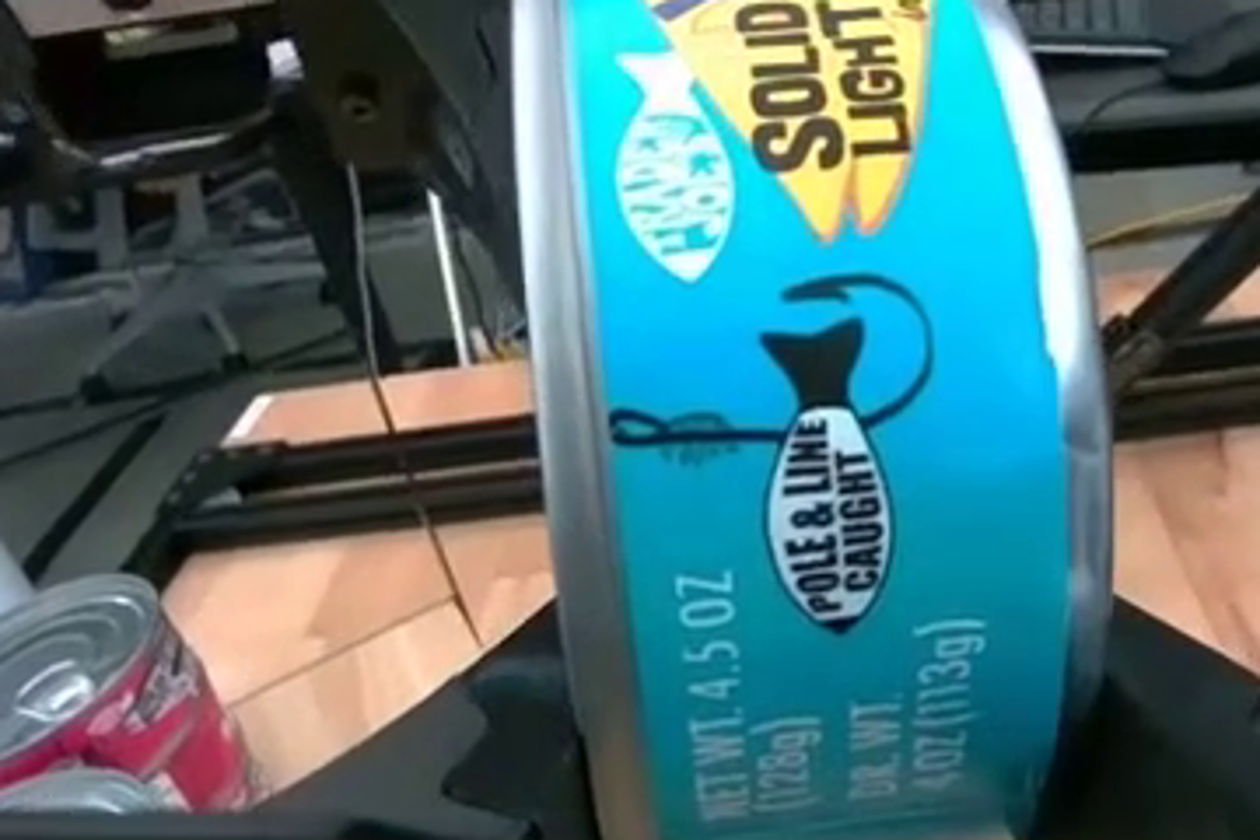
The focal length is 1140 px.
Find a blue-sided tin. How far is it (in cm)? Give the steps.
Location: (827, 404)
Edges: (539, 426), (1096, 377)
Size in pixels = √((1096 − 539)² + (426 − 377)²) = 559 px
Physical size ≈ 3.6 cm
Distance = focal length × physical size ÷ size in pixels = 1140 × 3.6 ÷ 559 = 7.3 cm
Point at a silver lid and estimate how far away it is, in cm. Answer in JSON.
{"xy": [47, 656], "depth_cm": 36.1}
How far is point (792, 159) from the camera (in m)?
0.073
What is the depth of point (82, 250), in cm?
313.9
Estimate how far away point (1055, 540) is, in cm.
7.3
